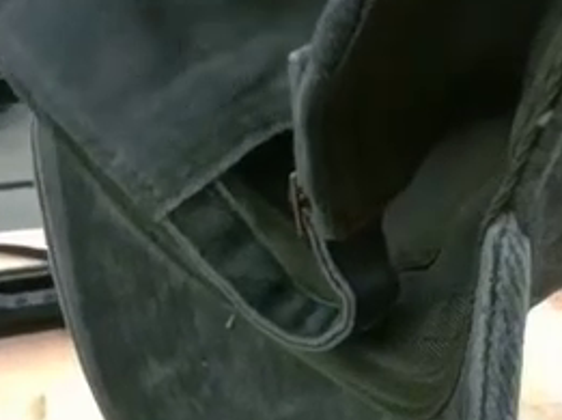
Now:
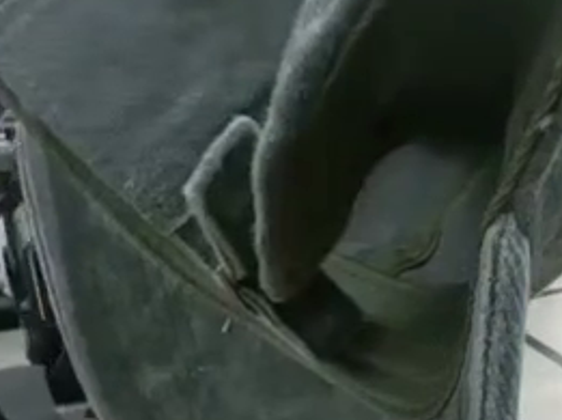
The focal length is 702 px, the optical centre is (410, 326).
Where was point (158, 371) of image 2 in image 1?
moved
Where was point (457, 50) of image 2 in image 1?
moved
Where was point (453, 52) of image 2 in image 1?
moved
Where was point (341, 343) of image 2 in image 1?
moved
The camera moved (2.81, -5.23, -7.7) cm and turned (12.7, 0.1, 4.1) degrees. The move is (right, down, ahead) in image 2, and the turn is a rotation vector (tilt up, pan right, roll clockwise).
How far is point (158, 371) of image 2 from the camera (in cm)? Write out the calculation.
In image 1: it moved, so can't triangulate
Depth by eye: about 14.4 cm
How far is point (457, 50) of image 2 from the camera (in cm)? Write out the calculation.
In image 1: it moved, so can't triangulate
Depth by eye: about 9.8 cm
